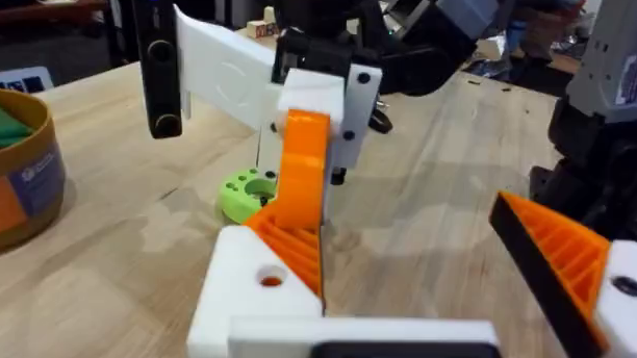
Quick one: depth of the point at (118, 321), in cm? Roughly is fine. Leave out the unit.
29
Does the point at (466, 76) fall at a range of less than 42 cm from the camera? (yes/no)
no
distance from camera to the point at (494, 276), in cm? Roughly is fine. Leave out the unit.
39
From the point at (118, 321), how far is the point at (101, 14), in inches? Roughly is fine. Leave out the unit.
146
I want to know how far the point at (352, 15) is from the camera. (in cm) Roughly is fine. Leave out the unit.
32
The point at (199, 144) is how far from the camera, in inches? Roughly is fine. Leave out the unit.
20
